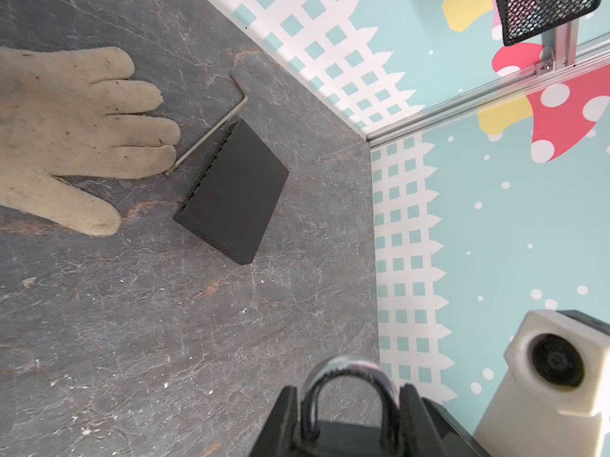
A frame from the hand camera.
Question: Which is safer from a crop that removes the bottom part of the photo, the dark padlock or the glove?
Answer: The glove

Question: If a flash went off at the camera, which object would its light reach first, the glove or the dark padlock?
Answer: The dark padlock

Question: Measuring in pixels up from the bottom edge of the photo, is the dark padlock at a lesser height than the glove?
Answer: Yes

Question: If the glove is pushed straight away from the dark padlock, which way does the glove slide in the image, right or left?
Answer: Left

Question: If the gripper drifted off the dark padlock and ended up over the glove, which way did it drift, right or left?
Answer: Left

Question: Moving straight from the camera at a steady speed, which of the glove or the dark padlock would be reached later?
Answer: The glove

